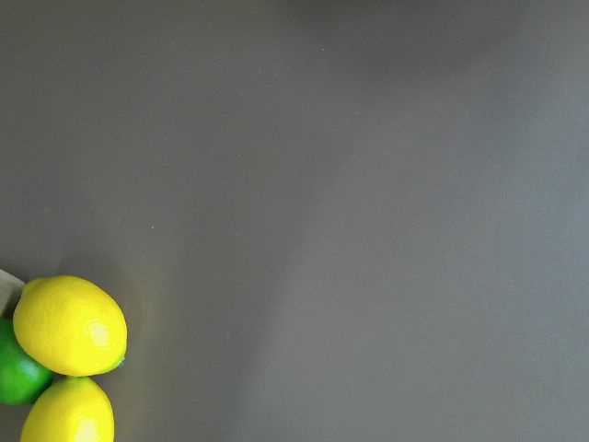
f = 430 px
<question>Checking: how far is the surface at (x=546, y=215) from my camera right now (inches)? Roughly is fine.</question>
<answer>13 inches.</answer>
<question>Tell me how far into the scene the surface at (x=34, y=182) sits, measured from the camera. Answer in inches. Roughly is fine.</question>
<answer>14 inches.</answer>
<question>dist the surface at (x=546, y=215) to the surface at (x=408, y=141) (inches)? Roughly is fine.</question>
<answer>5 inches.</answer>
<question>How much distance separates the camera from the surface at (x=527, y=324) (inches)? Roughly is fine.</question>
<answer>13 inches.</answer>
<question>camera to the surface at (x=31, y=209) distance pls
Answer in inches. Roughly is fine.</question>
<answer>14 inches.</answer>
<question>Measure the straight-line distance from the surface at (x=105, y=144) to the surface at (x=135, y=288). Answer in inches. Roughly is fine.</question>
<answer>5 inches.</answer>
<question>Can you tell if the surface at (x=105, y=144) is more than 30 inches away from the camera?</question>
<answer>No.</answer>
